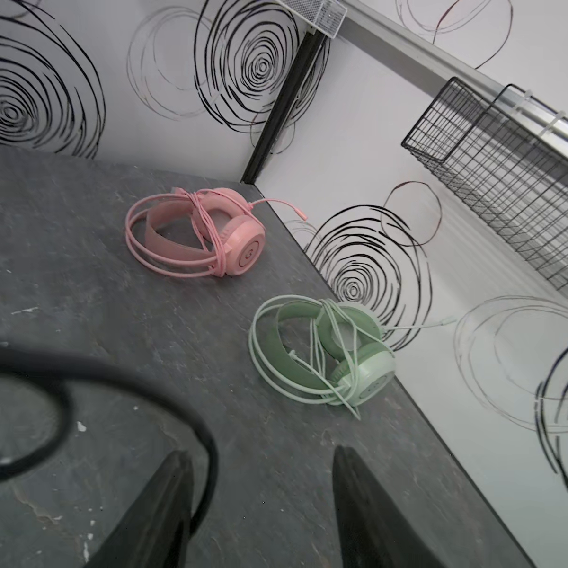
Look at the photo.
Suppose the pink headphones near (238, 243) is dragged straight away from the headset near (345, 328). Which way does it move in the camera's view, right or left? left
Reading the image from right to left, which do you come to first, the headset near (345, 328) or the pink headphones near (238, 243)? the headset
